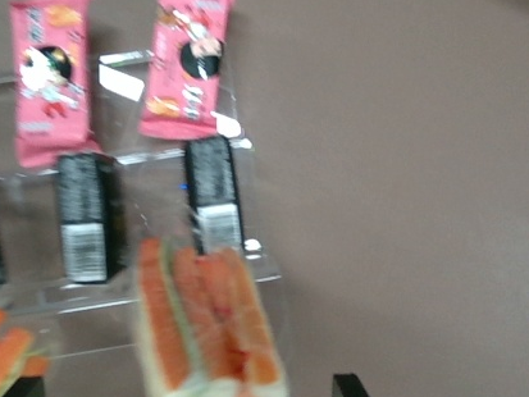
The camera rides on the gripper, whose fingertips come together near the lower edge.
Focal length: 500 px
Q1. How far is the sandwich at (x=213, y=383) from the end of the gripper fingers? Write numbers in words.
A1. One centimetre

